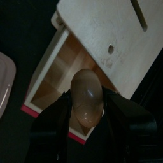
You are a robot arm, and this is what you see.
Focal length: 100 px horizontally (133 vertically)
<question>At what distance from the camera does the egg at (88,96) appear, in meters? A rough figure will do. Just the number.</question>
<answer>0.10</answer>
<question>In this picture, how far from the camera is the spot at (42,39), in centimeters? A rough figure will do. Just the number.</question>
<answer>19</answer>
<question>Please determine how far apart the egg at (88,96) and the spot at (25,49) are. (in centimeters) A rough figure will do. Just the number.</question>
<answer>15</answer>
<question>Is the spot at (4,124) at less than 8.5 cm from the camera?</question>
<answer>nope</answer>
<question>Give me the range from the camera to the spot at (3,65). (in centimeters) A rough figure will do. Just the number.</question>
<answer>18</answer>
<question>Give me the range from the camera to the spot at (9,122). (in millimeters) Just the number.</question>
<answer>212</answer>
